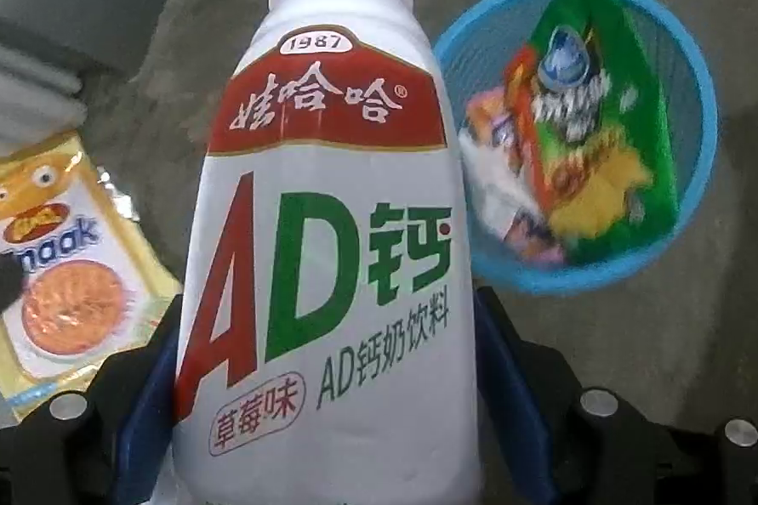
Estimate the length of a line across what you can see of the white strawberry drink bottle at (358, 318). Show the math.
Physical span ≈ 5.0 cm
Edges: (182, 318), (471, 318)
Span in pixels = 471 - 182 = 289 px
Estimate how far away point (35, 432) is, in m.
0.065
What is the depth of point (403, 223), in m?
0.086
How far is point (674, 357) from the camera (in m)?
0.432
